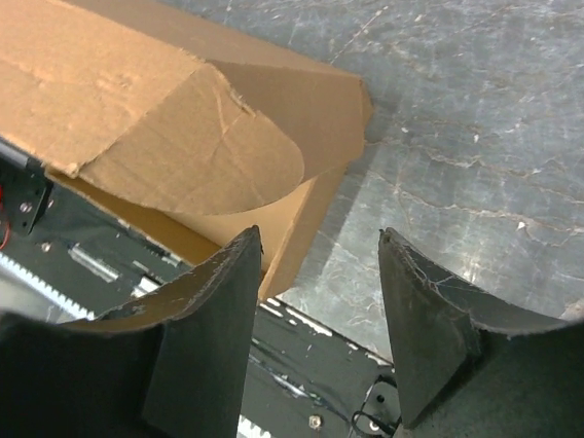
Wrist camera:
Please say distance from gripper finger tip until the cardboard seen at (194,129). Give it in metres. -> Roughly 0.058 metres.
